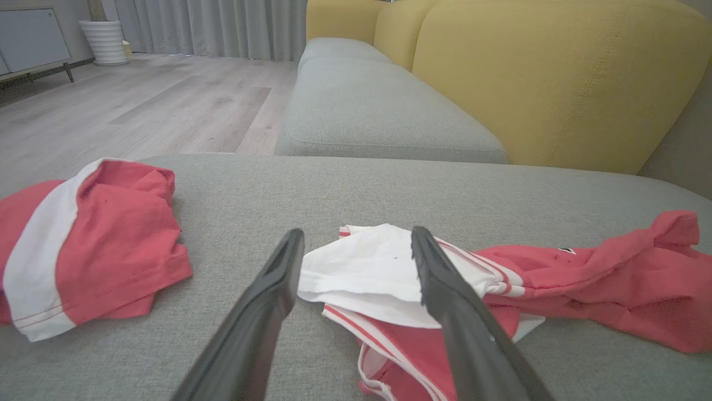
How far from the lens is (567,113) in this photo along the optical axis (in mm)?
567

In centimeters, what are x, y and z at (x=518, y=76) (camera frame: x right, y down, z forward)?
(41.9, -35.2, 68.8)

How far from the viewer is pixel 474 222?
304 mm

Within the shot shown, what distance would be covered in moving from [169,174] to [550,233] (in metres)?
0.42

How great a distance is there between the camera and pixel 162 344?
178 mm

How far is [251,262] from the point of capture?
23.7cm

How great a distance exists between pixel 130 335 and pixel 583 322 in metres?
0.34

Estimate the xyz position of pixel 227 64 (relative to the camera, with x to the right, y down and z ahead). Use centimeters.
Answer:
(-137.5, -159.3, 286.7)

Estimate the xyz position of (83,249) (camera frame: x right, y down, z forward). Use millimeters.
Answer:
(-190, 25, 181)

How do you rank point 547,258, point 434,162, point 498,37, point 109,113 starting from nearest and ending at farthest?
point 547,258
point 434,162
point 498,37
point 109,113

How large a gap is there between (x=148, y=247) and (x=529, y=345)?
0.30 m

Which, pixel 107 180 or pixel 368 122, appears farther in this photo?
pixel 368 122

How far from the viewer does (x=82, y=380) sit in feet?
0.52

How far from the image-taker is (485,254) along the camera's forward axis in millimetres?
210

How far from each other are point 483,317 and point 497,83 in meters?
0.89

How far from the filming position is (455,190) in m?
0.36

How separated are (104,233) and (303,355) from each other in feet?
0.56

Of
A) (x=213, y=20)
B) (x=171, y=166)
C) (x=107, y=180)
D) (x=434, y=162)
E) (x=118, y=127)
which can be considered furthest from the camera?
(x=213, y=20)

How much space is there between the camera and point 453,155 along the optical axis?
619 mm

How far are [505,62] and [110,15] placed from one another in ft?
13.22

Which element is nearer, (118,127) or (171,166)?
(171,166)

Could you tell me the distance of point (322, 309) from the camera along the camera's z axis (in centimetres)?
20.7

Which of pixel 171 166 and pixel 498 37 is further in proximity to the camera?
pixel 498 37
